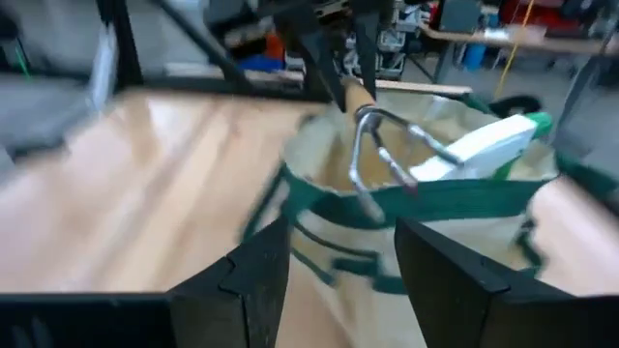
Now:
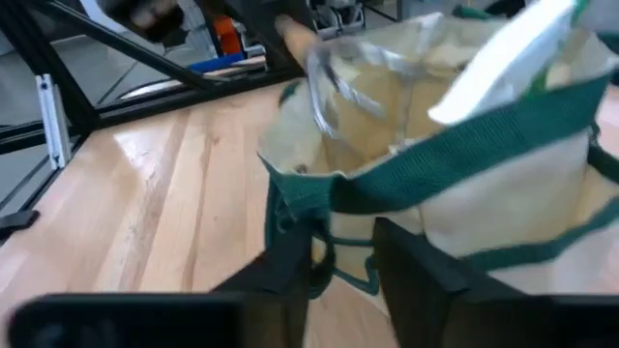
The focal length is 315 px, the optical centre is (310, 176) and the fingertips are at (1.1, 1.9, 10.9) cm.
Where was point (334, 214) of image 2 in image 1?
[318, 217]
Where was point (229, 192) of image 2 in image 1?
[234, 182]
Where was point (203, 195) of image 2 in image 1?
[212, 177]
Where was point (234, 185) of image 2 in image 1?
[241, 177]
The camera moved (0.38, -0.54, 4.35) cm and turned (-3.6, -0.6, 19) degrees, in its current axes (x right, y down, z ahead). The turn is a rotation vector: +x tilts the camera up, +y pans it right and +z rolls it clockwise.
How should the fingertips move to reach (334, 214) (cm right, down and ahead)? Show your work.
Same point in image 1: (318, 217)
Lens distortion: small
With the camera's turn undone = (318, 217) rotated by (3.6, 0.6, -19) degrees = (331, 192)
Disparity in y = 192 − 214 = -22 px
Pixels from centre = 192 − 176 = 16 px
Depth = (focal length × move down − pixels from centre × move ahead) / disparity = (315 × (-0.54) − 16 × 4.35) / (-22) = (-170.1 − 69.6) / (-22) = -239.7 / (-22) = 10.9 cm
Right of the camera = (x − centre x) × depth / focal length = (334 − 310) × 10.9 / 315 = 0.8 cm
Down from the camera = (y − centre y) × depth / focal length = (214 − 176) × 10.9 / 315 = 1.3 cm
Offset = (right, down, depth) − fingertips = (0.8, 1.3, 10.9) − (1.1, 1.9, 10.9) = (-0.3, -0.6, 0.0) cm
Is that point where the fingertips would close? yes
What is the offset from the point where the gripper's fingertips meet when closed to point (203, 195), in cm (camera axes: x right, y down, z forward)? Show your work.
Same point in image 1: (212, 177)
Lens distortion: small
With the camera's turn undone = (212, 177) rotated by (3.6, 0.6, -19) degrees = (218, 189)
Disparity in x = 218 − 203 = 15 px
Pixels from centre = 218 − 310 = -92 px
Depth = (focal length × move right − pixels from centre × move ahead) / disparity = (315 × 0.38 − (-92) × 4.35) / 15 = (119.7 − (-400.2)) / 15 = 519.9 / 15 = 34.7 cm
Right of the camera = (x − centre x) × depth / focal length = (203 − 310) × 34.7 / 315 = -11.8 cm
Down from the camera = (y − centre y) × depth / focal length = (195 − 176) × 34.7 / 315 = 2.1 cm
Offset = (right, down, depth) − fingertips = (-11.8, 2.1, 34.7) − (1.1, 1.9, 10.9) = (-12.9, 0.2, 23.8) cm
Is that point where the fingertips would close? no
